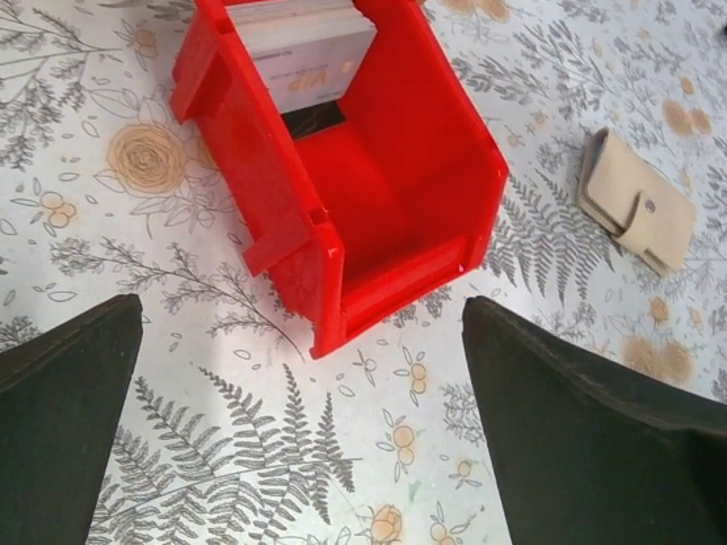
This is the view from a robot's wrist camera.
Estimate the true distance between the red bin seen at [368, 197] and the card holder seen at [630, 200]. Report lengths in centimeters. It's about 22.6 cm.
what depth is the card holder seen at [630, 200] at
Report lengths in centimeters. The depth is 42.6 cm.
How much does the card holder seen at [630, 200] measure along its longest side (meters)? I make the card holder seen at [630, 200] about 0.112 m.
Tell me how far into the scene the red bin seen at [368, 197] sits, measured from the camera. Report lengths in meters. 0.339 m from the camera.
